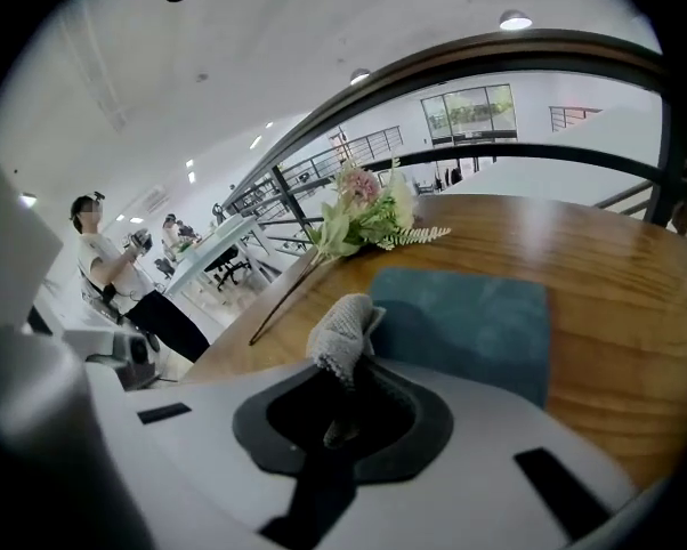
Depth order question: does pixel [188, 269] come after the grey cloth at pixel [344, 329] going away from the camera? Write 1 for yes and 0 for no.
1
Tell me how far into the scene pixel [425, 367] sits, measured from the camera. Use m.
Looks like 0.092 metres.
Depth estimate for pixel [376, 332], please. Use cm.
Roughly 12.4 centimetres from the viewpoint.
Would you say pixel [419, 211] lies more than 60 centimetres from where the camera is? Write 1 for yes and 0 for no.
0
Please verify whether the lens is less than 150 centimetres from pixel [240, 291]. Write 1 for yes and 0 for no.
0
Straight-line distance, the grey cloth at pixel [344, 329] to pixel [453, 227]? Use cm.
I get 19.7 centimetres.
